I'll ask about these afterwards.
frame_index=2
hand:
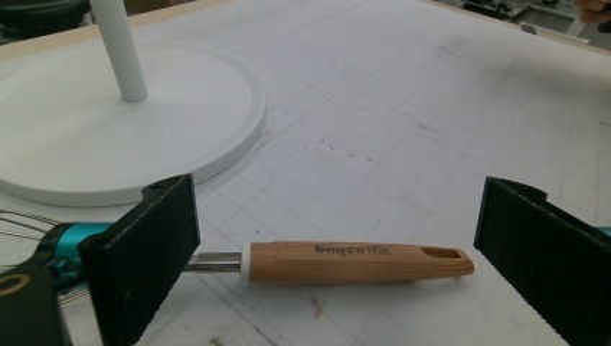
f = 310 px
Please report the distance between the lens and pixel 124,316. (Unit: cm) 6.3 centimetres
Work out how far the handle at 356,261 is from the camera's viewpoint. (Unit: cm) 15.3 centimetres
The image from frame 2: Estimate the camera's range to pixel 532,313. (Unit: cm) 16.4 centimetres
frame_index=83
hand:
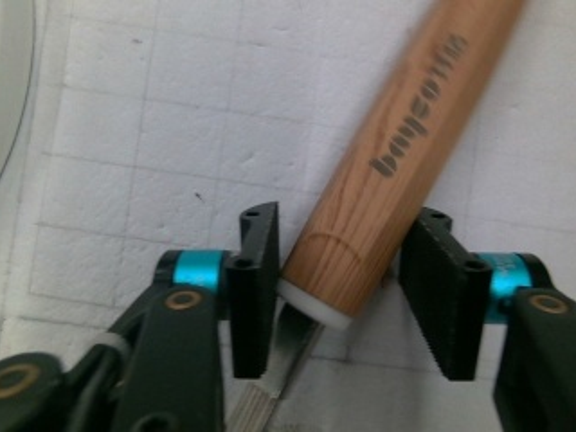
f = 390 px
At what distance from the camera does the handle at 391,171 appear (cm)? 8.5 centimetres
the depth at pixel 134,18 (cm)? 11.2 centimetres
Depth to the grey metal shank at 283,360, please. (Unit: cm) 9.0 centimetres
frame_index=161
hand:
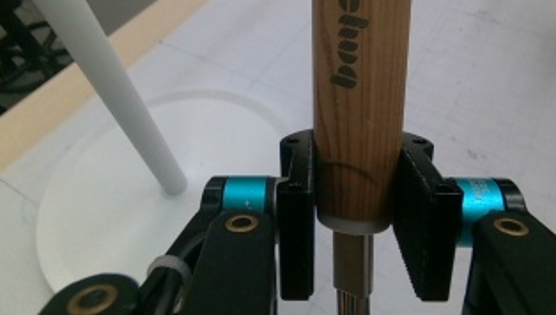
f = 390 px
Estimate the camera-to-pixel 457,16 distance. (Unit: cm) 41.0 centimetres
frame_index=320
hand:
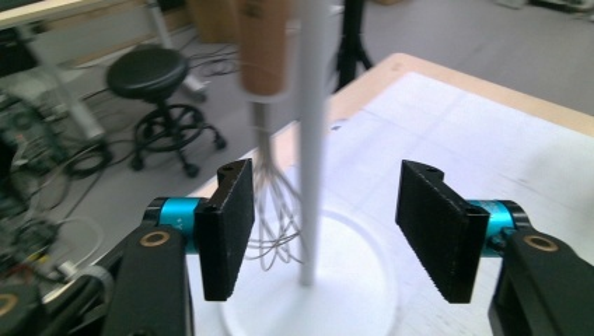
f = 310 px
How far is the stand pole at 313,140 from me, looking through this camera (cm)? 19.1 centimetres
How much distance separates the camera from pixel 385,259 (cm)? 38.1 centimetres
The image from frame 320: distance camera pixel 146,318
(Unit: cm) 4.6 centimetres
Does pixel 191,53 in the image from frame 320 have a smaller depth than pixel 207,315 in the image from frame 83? no
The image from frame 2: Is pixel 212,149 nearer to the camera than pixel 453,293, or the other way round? pixel 453,293
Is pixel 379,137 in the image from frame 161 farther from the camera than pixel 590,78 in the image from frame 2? no
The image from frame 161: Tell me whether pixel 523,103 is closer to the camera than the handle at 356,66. no
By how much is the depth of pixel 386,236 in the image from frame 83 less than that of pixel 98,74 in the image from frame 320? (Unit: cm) 193.9 centimetres
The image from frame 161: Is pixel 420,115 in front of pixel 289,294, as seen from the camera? no
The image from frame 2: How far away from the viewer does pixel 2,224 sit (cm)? 17.0 centimetres
